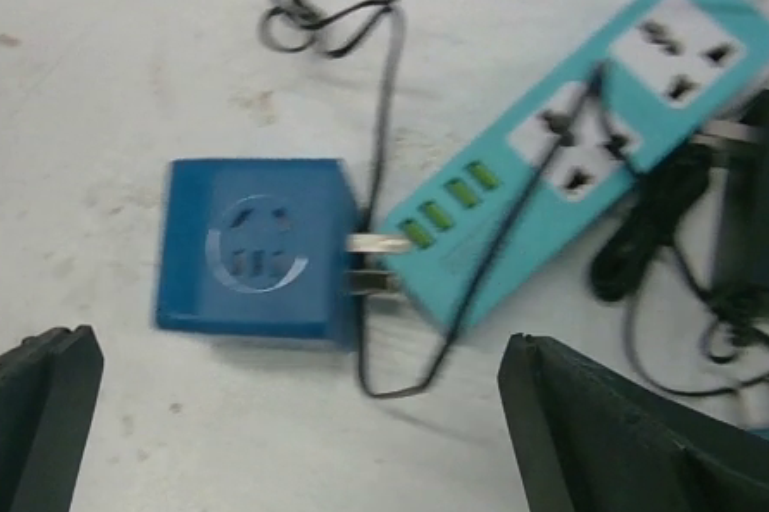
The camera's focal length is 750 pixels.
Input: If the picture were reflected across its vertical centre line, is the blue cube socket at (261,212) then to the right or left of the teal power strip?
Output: Right
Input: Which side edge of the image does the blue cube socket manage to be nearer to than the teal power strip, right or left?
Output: Left
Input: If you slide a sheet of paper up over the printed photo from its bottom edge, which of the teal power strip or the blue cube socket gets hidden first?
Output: The blue cube socket
